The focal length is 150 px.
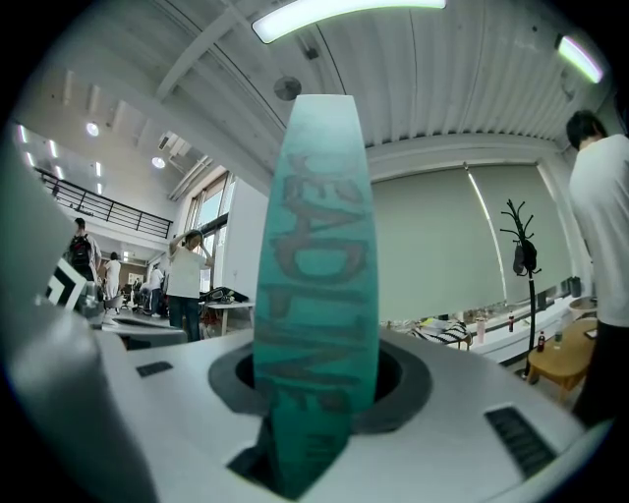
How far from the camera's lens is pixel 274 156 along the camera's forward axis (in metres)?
1.85

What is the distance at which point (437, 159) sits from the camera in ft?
4.78

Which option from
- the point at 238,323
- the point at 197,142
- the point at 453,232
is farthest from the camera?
the point at 238,323

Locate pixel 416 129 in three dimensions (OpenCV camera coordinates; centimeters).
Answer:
(125.6, -154.9, 136.4)

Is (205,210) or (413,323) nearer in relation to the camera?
(413,323)

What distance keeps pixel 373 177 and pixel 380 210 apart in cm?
48.3

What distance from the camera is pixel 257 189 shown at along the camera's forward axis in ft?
6.90

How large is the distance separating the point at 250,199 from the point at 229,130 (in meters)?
1.48

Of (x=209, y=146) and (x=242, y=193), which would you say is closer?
(x=209, y=146)

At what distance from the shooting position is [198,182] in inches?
174.91

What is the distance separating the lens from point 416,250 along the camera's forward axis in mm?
1555

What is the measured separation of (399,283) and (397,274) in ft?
0.34

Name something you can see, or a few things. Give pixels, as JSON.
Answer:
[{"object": "book", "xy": [314, 264]}]

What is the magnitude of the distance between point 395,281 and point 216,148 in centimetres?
255.9

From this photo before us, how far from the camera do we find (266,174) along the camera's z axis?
2090 millimetres

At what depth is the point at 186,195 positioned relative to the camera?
16.152 feet

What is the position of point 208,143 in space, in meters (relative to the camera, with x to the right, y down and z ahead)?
(-1.190, -1.168, 1.196)

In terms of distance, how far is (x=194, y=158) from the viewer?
3.72 metres
